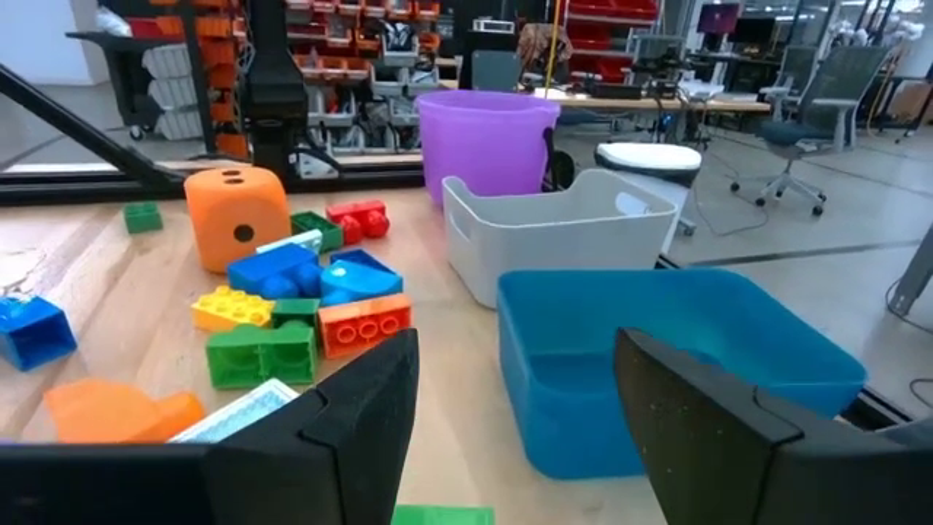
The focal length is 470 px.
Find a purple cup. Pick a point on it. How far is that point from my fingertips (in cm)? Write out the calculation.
Where the fingertips would meet: pixel (514, 345), depth ≈ 10.9 cm
Purple cup: pixel (489, 139), depth ≈ 52.4 cm
Forward = object depth − fingertip depth = 52.4 − 10.9 = 41.5 cm
Right of the fingertips ≈ 1.2 cm
Down from the fingertips ≈ -15.8 cm
Straight-line distance = √(forward² + right² + down²) = √(41.5² + 1.2² + (-15.8)²) = 44.4 cm
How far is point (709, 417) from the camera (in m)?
0.069
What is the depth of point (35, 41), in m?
3.977
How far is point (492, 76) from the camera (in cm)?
223.9
